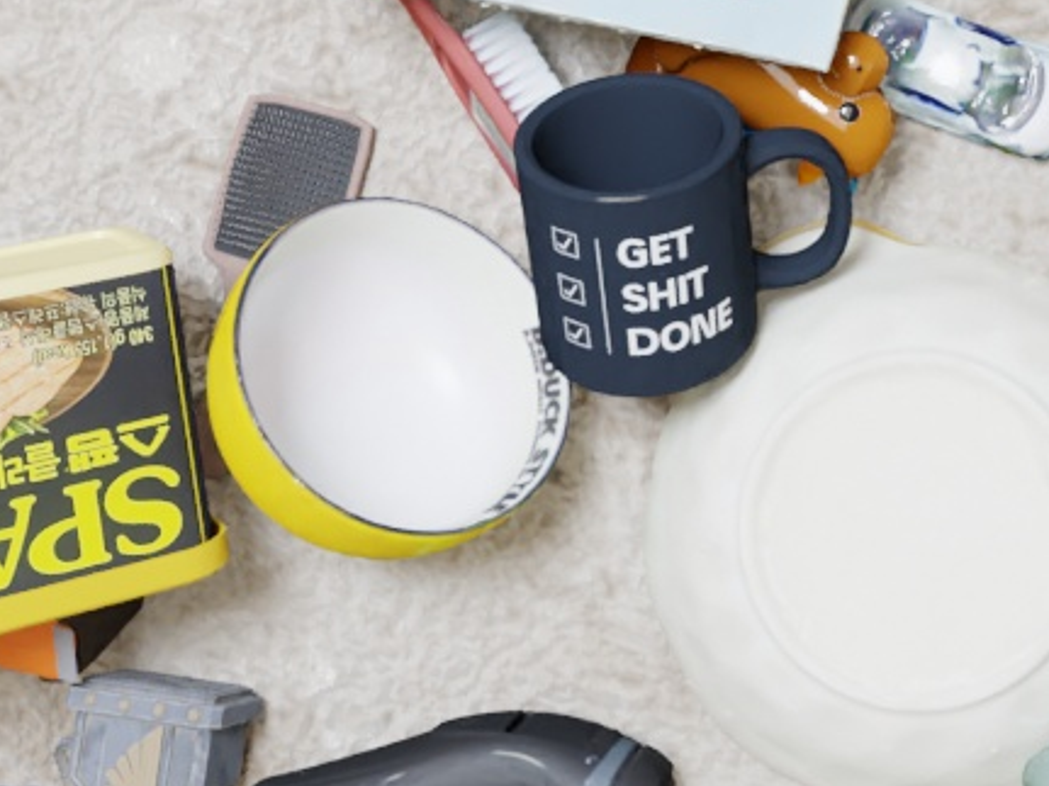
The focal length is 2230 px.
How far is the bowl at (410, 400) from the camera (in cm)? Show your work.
Edges: (206, 386), (571, 386)
Real span ~ 11.9 cm
Span in the image = 571 - 206 = 365 px
Depth = focal length * real span / span in the image = 2230 * 11.9 / 365 = 72.7 cm
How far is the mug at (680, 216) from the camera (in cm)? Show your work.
Edges: (523, 220), (853, 220)
Real span ~ 10.5 cm
Span in the image = 853 - 523 = 330 px
Depth = focal length * real span / span in the image = 2230 * 10.5 / 330 = 71.0 cm
